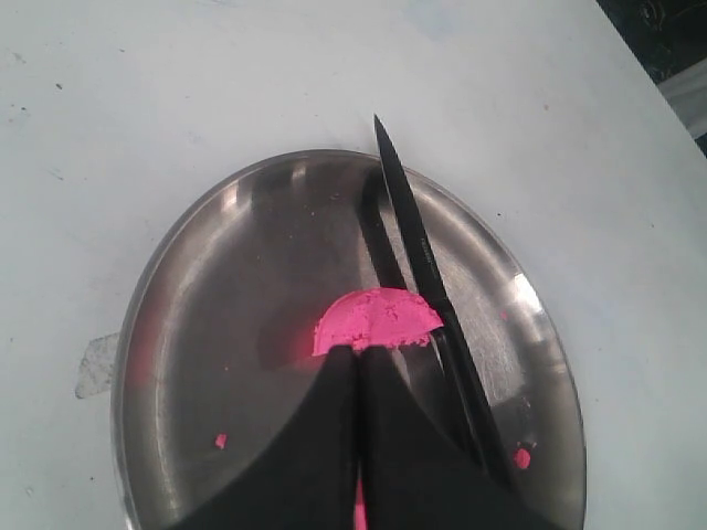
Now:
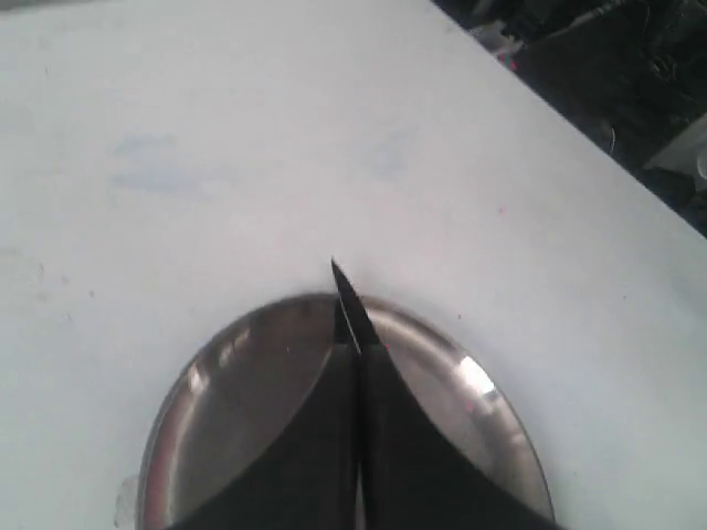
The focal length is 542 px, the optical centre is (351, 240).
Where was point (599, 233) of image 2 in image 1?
[636, 154]
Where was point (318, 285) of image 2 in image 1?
[354, 144]
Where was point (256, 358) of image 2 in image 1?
[277, 213]
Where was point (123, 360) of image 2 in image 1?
[104, 179]
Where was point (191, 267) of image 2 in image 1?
[201, 80]
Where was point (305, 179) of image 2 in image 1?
[346, 6]
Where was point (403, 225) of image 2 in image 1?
[451, 95]
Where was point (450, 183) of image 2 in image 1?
[501, 59]
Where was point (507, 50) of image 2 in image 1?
out of view
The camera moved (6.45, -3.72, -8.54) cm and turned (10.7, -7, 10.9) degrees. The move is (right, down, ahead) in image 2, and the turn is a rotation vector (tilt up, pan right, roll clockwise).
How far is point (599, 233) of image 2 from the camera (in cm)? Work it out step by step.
Same point in image 1: (636, 154)
Lens distortion: small
Without the rotation = (636, 154) rotated by (-10.7, 7, -10.9) degrees = (705, 192)
Parallax in x = 705 − 599 = 106 px
Pixels from centre = 705 − 351 = 354 px
Depth = (focal length × move right − pixels from centre × move ahead) ÷ parallax = (542 × 6.45 − 354 × (-8.54)) ÷ 106 = (3495.9 − (-3023.16)) ÷ 106 = 6519.06 ÷ 106 = 61.5 cm
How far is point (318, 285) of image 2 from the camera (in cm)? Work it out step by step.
Same point in image 1: (354, 144)
Lens distortion: small
Without the rotation = (354, 144) rotated by (-10.7, 7, -10.9) degrees = (411, 240)
Parallax in x = 411 − 318 = 93 px
Pixels from centre = 411 − 351 = 60 px
Depth = (focal length × move right − pixels from centre × move ahead) ÷ parallax = (542 × 6.45 − 60 × (-8.54)) ÷ 93 = (3495.9 − (-512.4)) ÷ 93 = 4008.3 ÷ 93 = 43.1 cm
